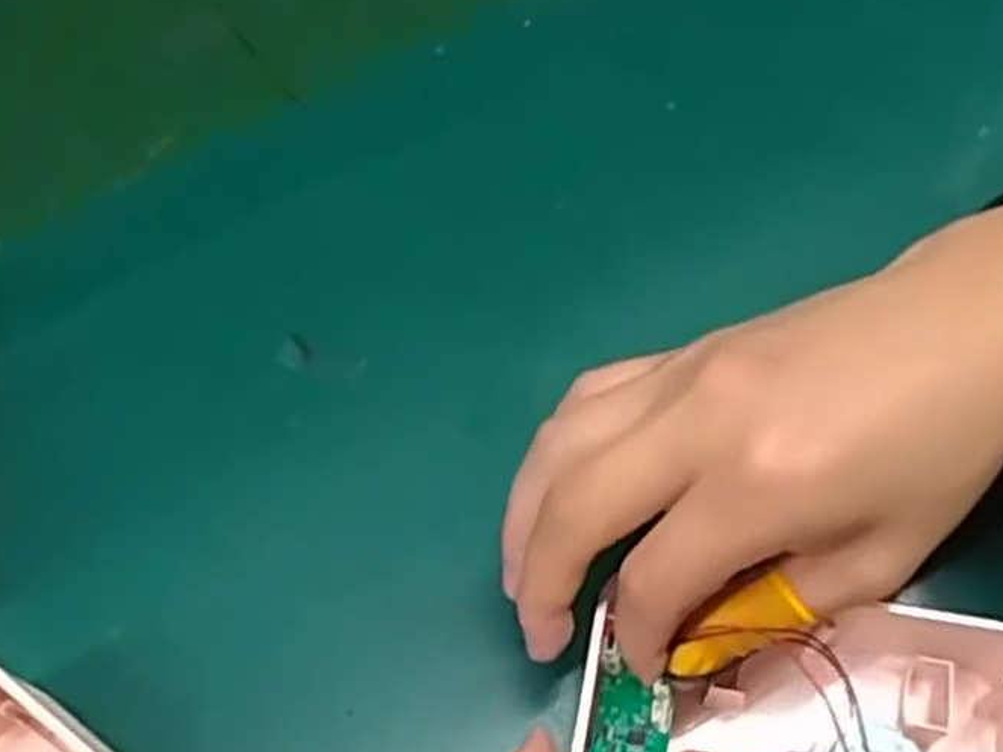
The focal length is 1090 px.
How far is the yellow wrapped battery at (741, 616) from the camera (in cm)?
29.2
